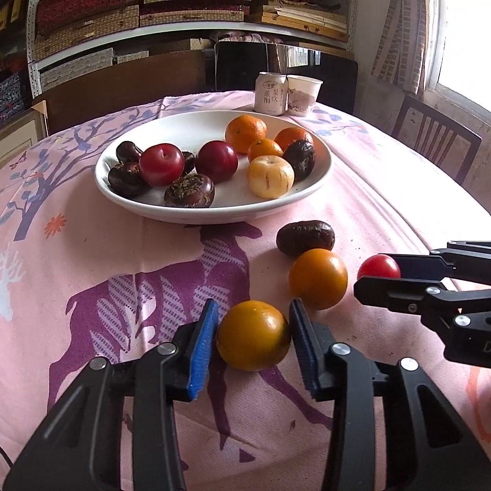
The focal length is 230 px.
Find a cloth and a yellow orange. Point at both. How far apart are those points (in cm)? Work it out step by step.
Cloth: at (104, 246), depth ≈ 16.6 cm
Yellow orange: at (253, 335), depth ≈ 9.8 cm
Difference in the image plane ≈ 13.1 cm
Depth difference = 16.6 − 9.8 = 6.8 cm
Straight-line distance = √(difference in the image plane² + depth difference²) = √(13.1² + 6.8²) = 14.8 cm
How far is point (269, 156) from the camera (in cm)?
19.7
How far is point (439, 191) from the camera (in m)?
0.262
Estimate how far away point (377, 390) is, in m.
0.062
